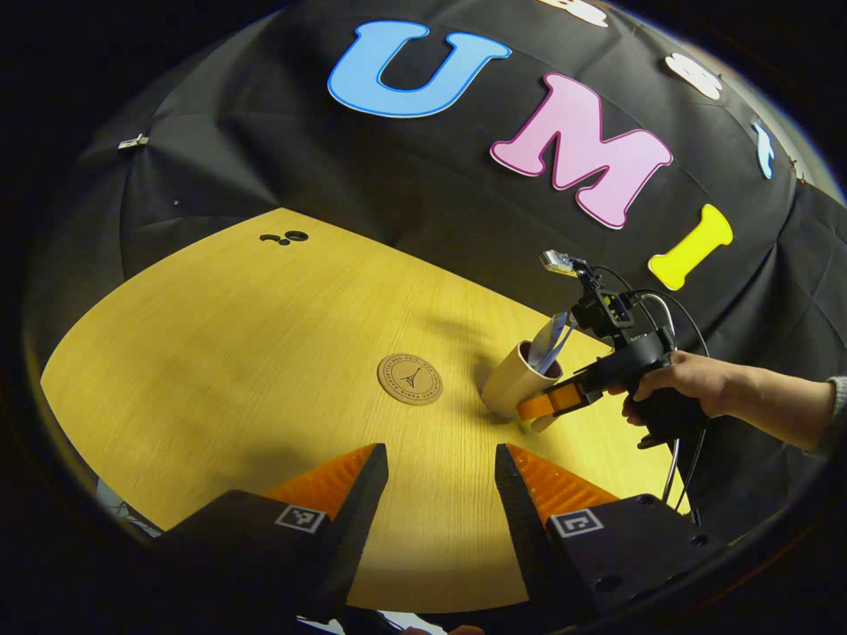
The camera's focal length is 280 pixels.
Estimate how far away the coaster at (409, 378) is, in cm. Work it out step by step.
Real size ≈ 9.1 cm
Edge pixels: (378, 366), (441, 393)
Size in the image = √((441 − 378)² + (393 − 366)²) = 69 px
Depth = focal length × real size / size in the image = 280 × 9.1 / 69 = 36.9 cm
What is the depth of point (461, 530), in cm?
20.9
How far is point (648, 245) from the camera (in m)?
0.562
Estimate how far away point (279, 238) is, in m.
0.485
